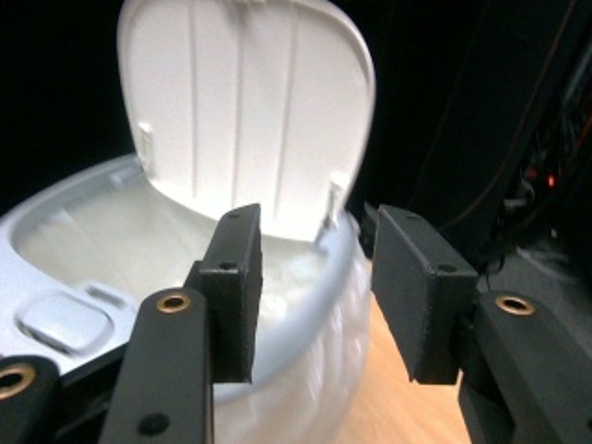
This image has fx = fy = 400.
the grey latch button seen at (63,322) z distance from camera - 165 millimetres
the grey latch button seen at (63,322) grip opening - 22 millimetres
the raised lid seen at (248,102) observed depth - 248 millimetres
